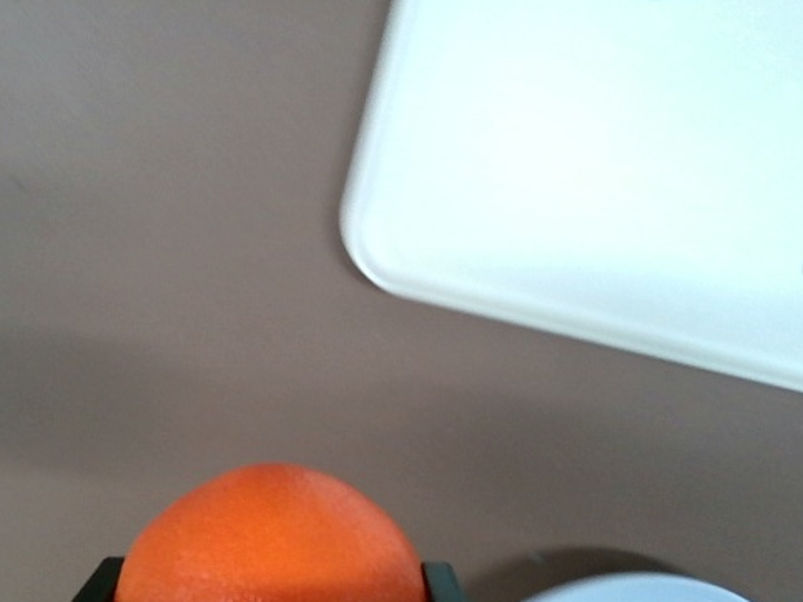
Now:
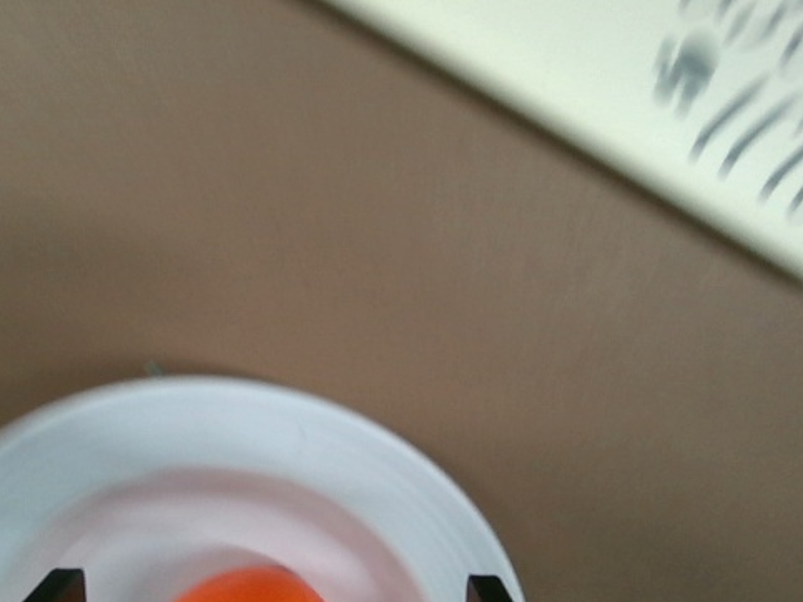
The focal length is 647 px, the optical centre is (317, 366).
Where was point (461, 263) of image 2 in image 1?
[711, 462]
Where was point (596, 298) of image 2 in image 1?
[797, 461]
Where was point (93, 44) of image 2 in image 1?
[480, 398]
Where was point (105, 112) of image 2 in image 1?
[491, 431]
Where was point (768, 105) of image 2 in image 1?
out of view
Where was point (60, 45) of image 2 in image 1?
[461, 403]
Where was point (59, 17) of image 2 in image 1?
[458, 389]
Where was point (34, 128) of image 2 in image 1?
[450, 449]
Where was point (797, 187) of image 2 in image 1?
out of view
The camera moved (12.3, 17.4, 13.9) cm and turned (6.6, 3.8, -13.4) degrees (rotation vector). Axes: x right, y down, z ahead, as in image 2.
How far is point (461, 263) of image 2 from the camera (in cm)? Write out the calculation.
In image 1: (711, 462)
Lens distortion: small
With the camera's turn undone = (711, 462) rotated by (-6.6, -3.8, 13.4) degrees = (625, 619)
Shift in y = 619 - 263 = 356 px
Pixels from centre = 619 - 366 = 253 px
Depth = (focal length × move down - pixels from centre × move ahead) / shift = (647 × 17.4 - 253 × 13.9) / 356 = (11257.8 - 3516.7) / 356 = 7741.1 / 356 = 21.7 cm
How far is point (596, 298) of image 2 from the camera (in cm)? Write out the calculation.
In image 1: (797, 461)
Lens distortion: small
With the camera's turn undone = (797, 461) rotated by (-6.6, -3.8, 13.4) degrees = (706, 636)
Shift in y = 636 - 298 = 338 px
Pixels from centre = 636 - 366 = 270 px
Depth = (focal length × move down - pixels from centre × move ahead) / shift = (647 × 17.4 - 270 × 13.9) / 338 = (11257.8 - 3753) / 338 = 7504.8 / 338 = 22.2 cm
